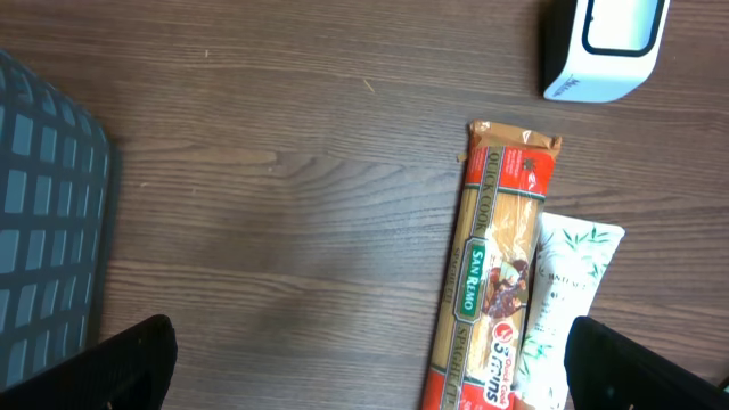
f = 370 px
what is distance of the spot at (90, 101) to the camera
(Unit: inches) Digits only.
14.7
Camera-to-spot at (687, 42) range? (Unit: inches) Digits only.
16.8
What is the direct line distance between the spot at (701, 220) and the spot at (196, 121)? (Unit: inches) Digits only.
22.1
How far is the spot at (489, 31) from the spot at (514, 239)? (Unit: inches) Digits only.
9.3
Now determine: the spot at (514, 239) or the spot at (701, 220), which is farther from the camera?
spot at (701, 220)
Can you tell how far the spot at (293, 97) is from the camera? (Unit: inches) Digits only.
15.3
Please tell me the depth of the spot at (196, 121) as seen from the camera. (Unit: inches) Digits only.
14.9
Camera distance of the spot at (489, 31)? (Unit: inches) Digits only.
16.2
